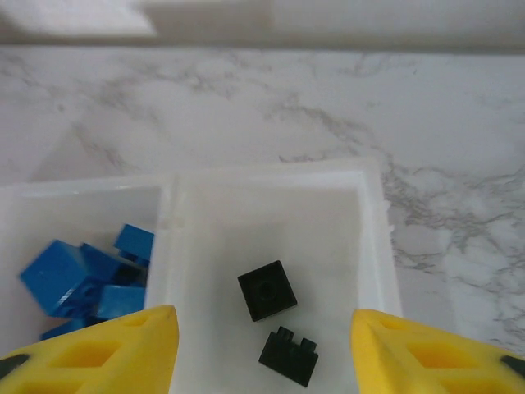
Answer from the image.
Horizontal side of the blue brick near <59, 279> where the fingertips appear: right
The sideways direction that takes the gripper toward the blue lego near <134, 242> is left.
